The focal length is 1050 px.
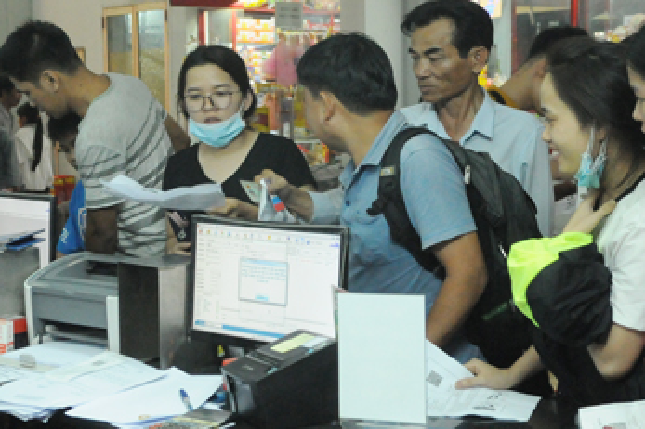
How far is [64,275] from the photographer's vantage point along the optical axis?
3038 millimetres

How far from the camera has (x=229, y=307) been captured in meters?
2.59

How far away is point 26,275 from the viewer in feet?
10.4

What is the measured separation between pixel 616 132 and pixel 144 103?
2.13 metres

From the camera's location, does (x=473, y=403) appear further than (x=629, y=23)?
No

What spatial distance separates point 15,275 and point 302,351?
1.31m

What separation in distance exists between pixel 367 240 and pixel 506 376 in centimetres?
45

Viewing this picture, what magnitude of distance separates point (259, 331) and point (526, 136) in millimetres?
1300

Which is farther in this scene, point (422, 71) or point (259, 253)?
point (422, 71)

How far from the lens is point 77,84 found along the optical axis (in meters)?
3.78

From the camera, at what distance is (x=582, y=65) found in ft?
6.99

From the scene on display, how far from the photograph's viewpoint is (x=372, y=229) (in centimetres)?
249

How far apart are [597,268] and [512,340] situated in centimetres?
57

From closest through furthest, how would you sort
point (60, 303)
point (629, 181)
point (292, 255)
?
1. point (629, 181)
2. point (292, 255)
3. point (60, 303)

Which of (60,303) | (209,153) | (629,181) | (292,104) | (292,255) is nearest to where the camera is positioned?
(629,181)

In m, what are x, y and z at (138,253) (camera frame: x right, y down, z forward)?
(-0.65, 0.14, 3.69)

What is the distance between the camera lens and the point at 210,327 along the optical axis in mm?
2626

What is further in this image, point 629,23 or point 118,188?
point 629,23

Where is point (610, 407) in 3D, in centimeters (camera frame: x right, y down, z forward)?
(53, 35, 195)

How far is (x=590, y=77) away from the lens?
2103 millimetres

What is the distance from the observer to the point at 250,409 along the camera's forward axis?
7.03ft

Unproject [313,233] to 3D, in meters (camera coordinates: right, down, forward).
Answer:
(-0.02, 0.04, 2.44)

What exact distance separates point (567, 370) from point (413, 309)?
397 mm
